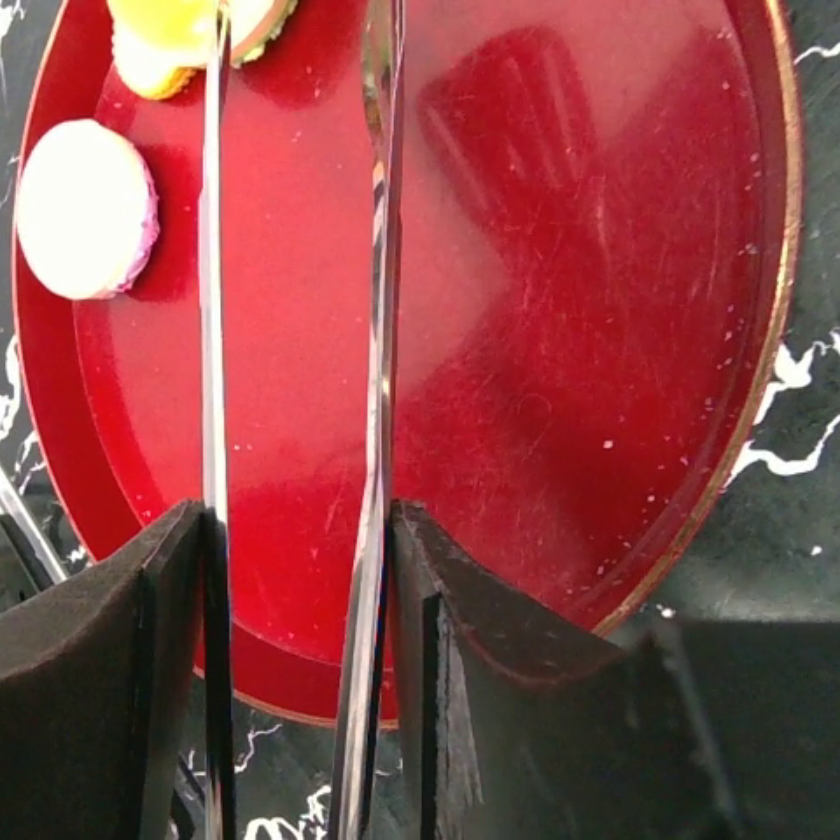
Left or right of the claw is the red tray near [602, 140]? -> right
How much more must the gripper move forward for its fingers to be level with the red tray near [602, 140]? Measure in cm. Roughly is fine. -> 10cm
